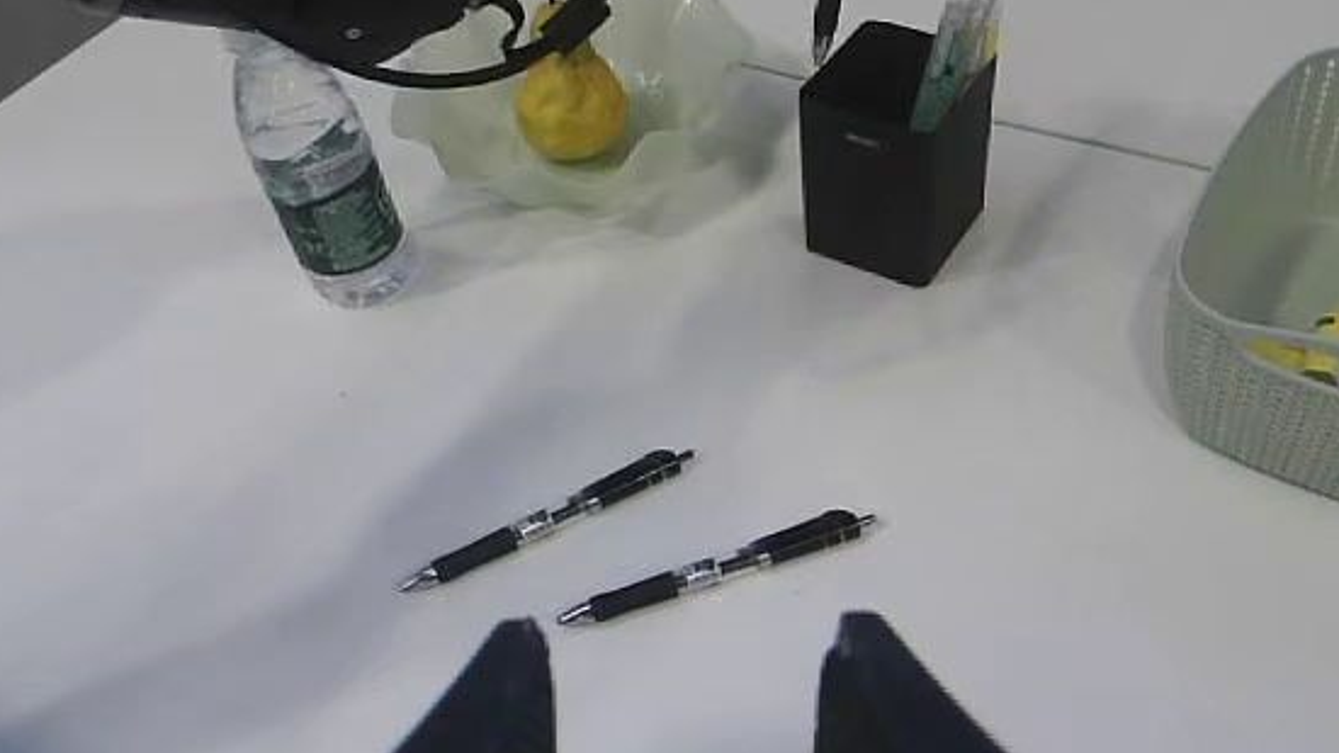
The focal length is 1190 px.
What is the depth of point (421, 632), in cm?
53.0
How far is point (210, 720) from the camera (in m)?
0.516
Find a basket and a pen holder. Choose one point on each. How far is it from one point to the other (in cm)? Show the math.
Basket: at (1328, 210), depth ~ 61.4 cm
Pen holder: at (890, 193), depth ~ 59.5 cm
Offset in the image plane ~ 22.6 cm
Depth offset = 61.4 - 59.5 = 1.9 cm
Total distance = sqrt(offset in the image plane**2 + depth offset**2) = sqrt(22.6**2 + 1.9**2) = 22.7 cm
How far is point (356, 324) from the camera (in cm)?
67.2
